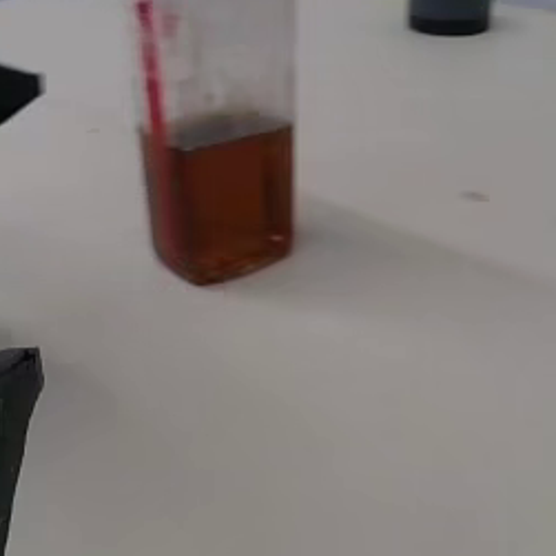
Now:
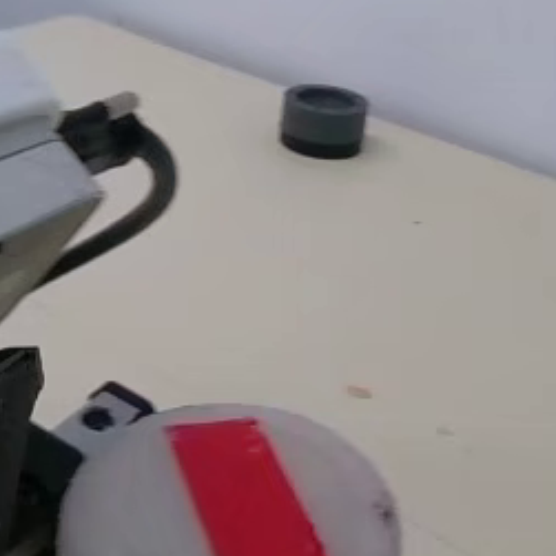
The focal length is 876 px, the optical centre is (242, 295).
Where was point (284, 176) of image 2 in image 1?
[410, 51]
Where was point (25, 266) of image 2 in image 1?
moved
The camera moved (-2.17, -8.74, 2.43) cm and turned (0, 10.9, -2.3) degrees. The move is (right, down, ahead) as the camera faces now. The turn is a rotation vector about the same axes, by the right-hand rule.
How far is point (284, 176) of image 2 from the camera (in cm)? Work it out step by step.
Same point in image 1: (410, 51)
Lens distortion: small
Corrected for the turn = (410, 51) rotated by (0, -10.9, 2.3) degrees = (251, 59)
Shift in y = 59 - 176 = -117 px
Pixels from centre = 59 - 295 = -236 px
Depth = (focal length · move down - pixels from centre · move ahead) / shift = (876 · (-8.74) - (-236) · 2.43) / (-117) = (-7656.24 - (-573.48)) / (-117) = -7082.76 / (-117) = 60.5 cm
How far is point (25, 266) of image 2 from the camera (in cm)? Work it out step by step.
Same point in image 1: it moved, so can't triangulate
Depth ≈ 11.7 cm
